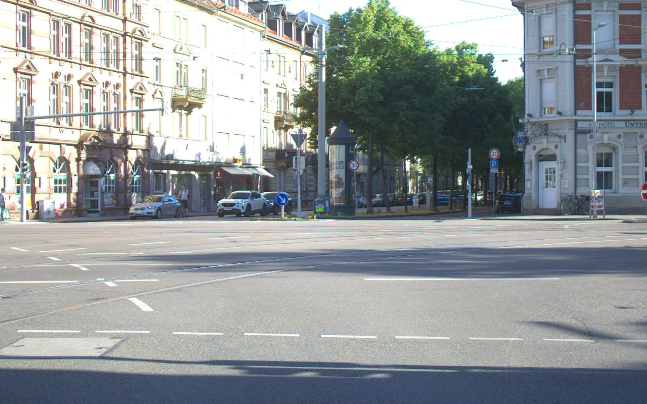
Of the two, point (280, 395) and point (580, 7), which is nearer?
point (280, 395)

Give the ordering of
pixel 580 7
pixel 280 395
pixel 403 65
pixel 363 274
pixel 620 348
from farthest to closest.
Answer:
pixel 403 65 > pixel 580 7 > pixel 363 274 > pixel 620 348 > pixel 280 395

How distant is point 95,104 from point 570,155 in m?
28.3

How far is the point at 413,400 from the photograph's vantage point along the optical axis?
26.0 feet

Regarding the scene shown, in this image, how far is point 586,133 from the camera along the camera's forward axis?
2265 inches

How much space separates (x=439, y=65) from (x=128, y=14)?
777 inches

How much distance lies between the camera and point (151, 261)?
20.3 metres

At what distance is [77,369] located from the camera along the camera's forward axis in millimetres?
8823

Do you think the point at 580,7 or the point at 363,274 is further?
the point at 580,7

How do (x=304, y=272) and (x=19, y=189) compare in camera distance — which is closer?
(x=304, y=272)

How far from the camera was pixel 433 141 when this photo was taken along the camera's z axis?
79672 mm

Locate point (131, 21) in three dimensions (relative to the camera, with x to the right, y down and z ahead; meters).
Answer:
(-12.06, -11.14, 73.22)

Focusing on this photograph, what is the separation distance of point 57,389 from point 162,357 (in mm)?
1698

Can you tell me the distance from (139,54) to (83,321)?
208 ft

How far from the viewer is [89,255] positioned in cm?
2219

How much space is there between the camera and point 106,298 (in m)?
14.1

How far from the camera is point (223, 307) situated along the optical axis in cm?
1317

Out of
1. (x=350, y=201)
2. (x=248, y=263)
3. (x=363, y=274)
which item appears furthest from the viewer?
(x=350, y=201)

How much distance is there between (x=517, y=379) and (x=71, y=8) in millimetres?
60349

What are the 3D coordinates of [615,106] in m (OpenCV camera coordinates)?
(16.14, -4.96, 63.37)

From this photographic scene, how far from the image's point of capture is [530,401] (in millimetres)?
8152

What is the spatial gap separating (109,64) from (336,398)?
6400 centimetres

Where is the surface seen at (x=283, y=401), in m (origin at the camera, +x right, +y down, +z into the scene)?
(-0.25, 1.37, 7.82)
